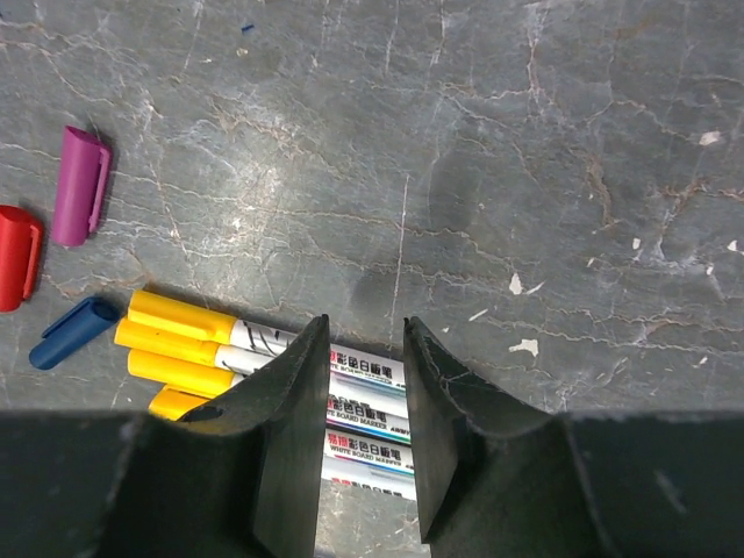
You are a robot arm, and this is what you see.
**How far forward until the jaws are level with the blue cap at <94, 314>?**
1.7 cm

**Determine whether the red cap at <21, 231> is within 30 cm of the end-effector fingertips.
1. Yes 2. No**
1

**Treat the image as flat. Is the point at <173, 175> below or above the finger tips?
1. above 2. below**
1

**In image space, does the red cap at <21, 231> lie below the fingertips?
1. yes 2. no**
2

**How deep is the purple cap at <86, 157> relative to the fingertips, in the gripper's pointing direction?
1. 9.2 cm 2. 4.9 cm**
2

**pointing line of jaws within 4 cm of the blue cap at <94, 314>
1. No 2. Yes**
1

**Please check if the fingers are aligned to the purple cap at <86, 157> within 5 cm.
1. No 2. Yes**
1

